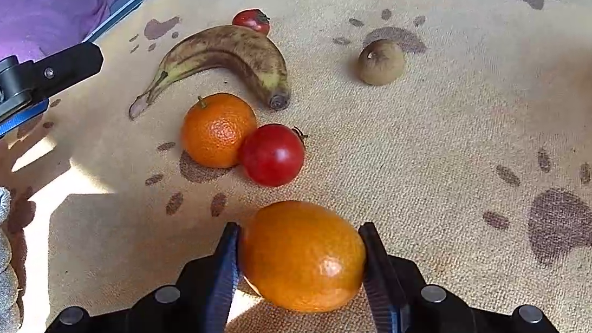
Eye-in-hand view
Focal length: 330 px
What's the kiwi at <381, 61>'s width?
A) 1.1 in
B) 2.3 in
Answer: A) 1.1 in
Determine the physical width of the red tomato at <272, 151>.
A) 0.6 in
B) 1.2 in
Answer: B) 1.2 in
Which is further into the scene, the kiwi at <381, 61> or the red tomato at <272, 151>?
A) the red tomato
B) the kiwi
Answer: B) the kiwi
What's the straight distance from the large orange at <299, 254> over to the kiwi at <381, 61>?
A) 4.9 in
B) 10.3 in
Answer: A) 4.9 in
